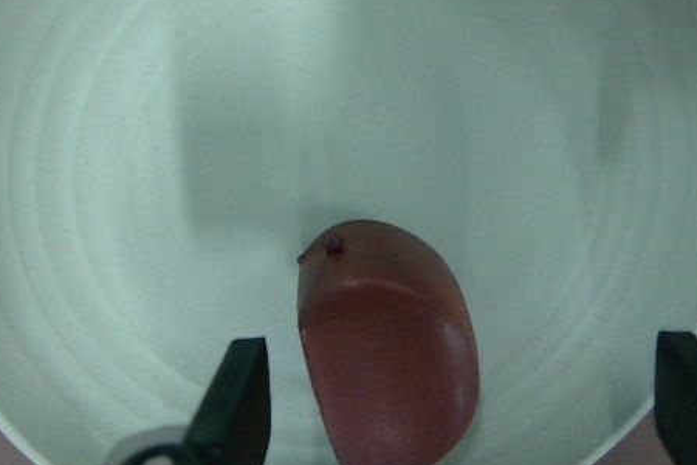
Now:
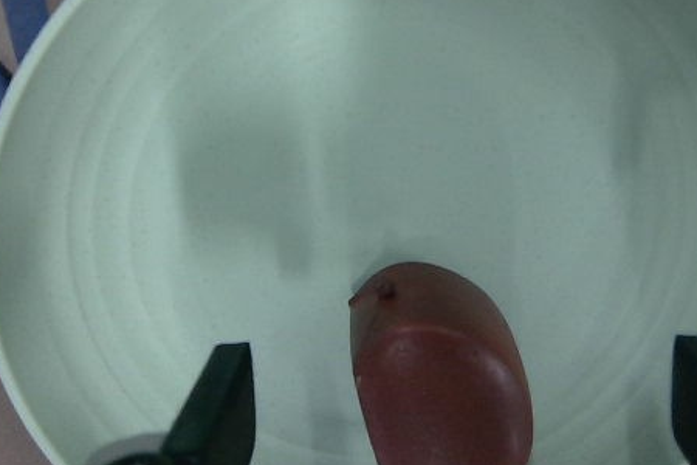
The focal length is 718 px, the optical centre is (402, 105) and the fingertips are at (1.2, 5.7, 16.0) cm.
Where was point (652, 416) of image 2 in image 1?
[601, 378]
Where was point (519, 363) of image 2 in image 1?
[468, 321]
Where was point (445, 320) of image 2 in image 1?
[393, 277]
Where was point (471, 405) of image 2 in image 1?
[418, 362]
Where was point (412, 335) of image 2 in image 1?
[360, 291]
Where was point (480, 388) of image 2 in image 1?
[427, 346]
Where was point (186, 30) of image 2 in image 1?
out of view
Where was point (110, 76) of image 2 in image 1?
[52, 24]
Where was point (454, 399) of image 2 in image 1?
[400, 355]
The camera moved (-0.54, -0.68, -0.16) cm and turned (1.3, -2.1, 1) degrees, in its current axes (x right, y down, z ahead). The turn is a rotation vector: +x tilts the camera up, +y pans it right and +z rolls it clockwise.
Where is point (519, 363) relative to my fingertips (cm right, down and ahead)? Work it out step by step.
In image 1: (468, 321)
Lens distortion: small
Without the rotation = (468, 321) rotated by (-1.3, 2.1, -1) degrees = (499, 338)
Parallax in y = 338 - 363 = -25 px
Pixels from centre = 338 - 105 = 233 px
Depth = (focal length × move down - pixels from centre × move ahead) / parallax = (718 × (-0.68) - 233 × (-0.16)) / (-25) = (-488.24 - (-37.28)) / (-25) = -450.96 / (-25) = 18.0 cm
Right of the camera = (x - centre x) × depth / focal length = (519 - 402) × 18.0 / 718 = 2.9 cm
Down from the camera = (y - centre y) × depth / focal length = (363 - 105) × 18.0 / 718 = 6.5 cm
From the fingertips = (right, down, depth) - fingertips = (2.9, 6.5, 18.0) - (1.2, 5.7, 16.0) = (1.7, 0.8, 2.0) cm
Would the fingertips close on that exact spot? no
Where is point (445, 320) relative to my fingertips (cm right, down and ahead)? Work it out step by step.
In image 1: (393, 277)
Lens distortion: small
Without the rotation = (393, 277) rotated by (-1.3, 2.1, -1) degrees = (423, 294)
Parallax in y = 294 - 320 = -26 px
Pixels from centre = 294 - 105 = 189 px
Depth = (focal length × move down - pixels from centre × move ahead) / parallax = (718 × (-0.68) - 189 × (-0.16)) / (-26) = (-488.24 - (-30.24)) / (-26) = -458 / (-26) = 17.6 cm
Right of the camera = (x - centre x) × depth / focal length = (445 - 402) × 17.6 / 718 = 1.1 cm
Down from the camera = (y - centre y) × depth / focal length = (320 - 105) × 17.6 / 718 = 5.3 cm
From the fingertips = (right, down, depth) - fingertips = (1.1, 5.3, 17.6) - (1.2, 5.7, 16.0) = (-0.1, -0.4, 1.6) cm
Would the fingertips close on that exact spot? no
